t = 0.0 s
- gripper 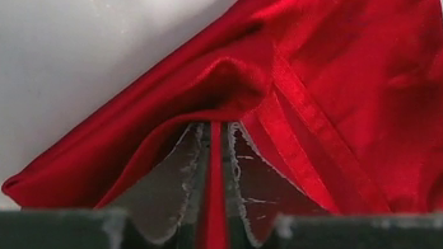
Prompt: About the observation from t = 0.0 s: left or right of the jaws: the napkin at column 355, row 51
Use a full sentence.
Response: Horizontally, the napkin at column 355, row 51 is offset from the gripper to the right.

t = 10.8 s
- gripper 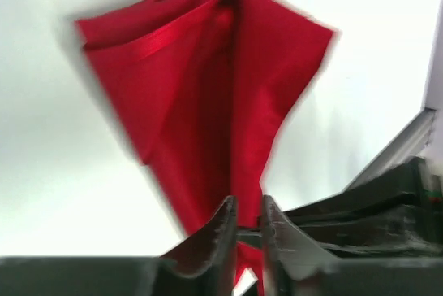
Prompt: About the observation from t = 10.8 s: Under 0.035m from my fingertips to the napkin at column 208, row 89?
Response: No

